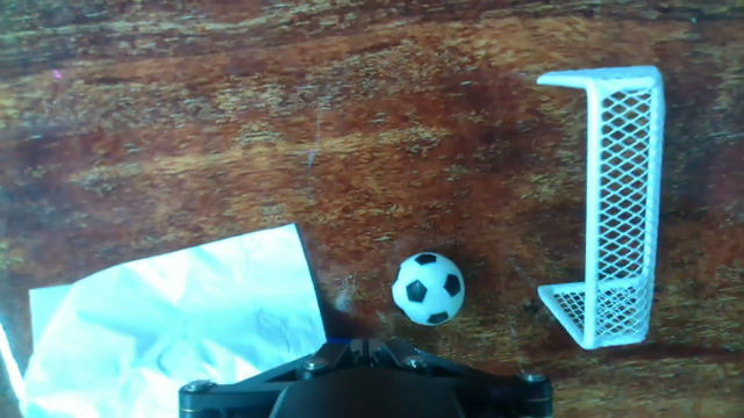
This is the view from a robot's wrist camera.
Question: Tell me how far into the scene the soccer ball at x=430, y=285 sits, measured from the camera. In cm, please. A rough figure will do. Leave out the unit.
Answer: 25

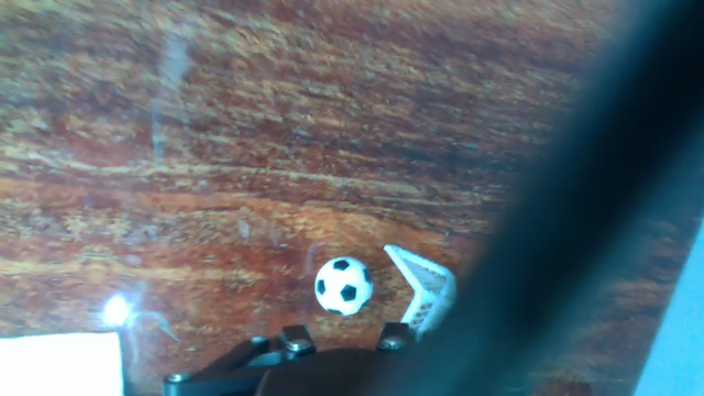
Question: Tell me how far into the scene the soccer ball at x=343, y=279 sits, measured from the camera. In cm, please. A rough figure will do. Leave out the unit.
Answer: 30

